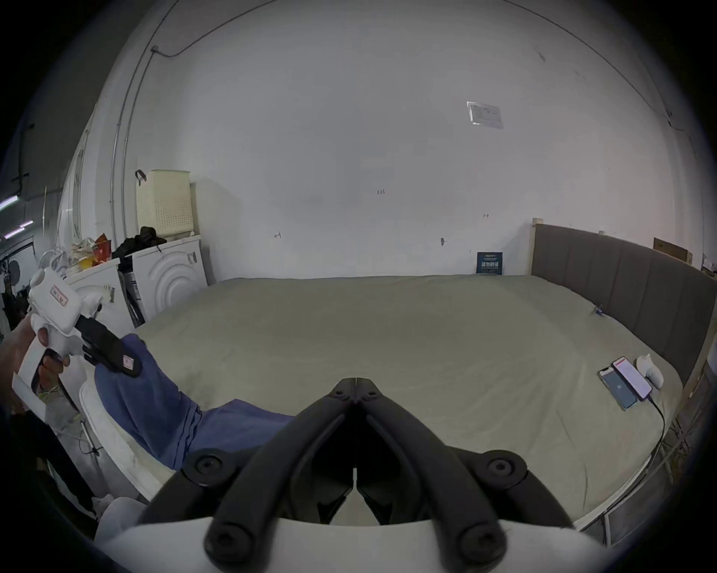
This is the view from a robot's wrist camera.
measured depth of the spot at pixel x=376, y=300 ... 32.2 inches
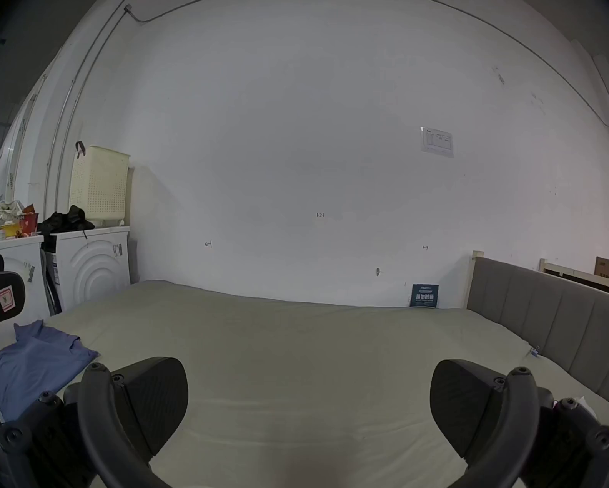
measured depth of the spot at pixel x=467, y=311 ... 37.4 inches
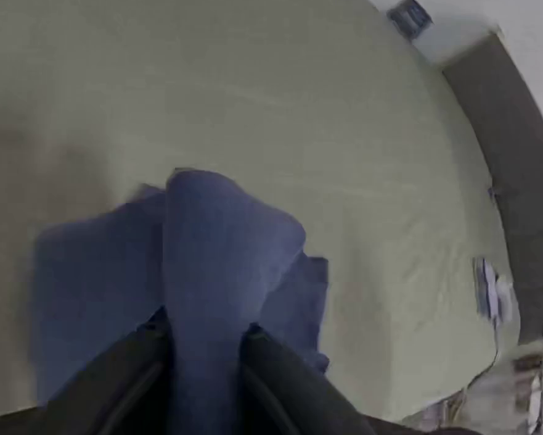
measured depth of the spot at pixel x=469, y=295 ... 28.3 inches
